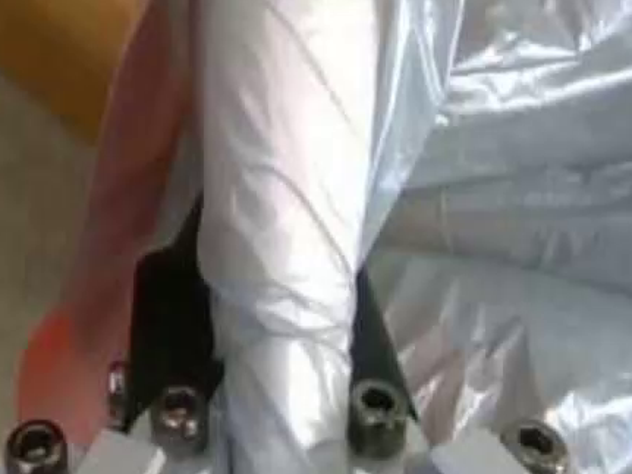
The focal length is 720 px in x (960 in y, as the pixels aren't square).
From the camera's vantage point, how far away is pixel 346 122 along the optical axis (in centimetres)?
10.8

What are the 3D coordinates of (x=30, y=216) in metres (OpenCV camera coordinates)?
(-0.159, -0.008, 0.380)

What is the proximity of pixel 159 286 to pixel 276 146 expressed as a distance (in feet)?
0.107

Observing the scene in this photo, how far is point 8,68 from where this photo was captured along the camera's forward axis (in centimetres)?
38.5

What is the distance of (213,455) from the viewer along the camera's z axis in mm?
102

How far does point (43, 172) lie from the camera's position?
1.286ft

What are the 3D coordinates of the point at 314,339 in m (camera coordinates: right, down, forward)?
(-0.001, 0.011, 0.104)

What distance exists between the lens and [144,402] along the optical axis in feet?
0.342

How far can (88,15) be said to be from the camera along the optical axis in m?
0.361

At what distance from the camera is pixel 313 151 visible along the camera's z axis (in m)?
0.106

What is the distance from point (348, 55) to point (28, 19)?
1.007 feet

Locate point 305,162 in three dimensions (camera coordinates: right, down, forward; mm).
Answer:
(-2, -8, 106)

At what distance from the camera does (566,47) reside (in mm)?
189

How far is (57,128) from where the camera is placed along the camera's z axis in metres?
0.406
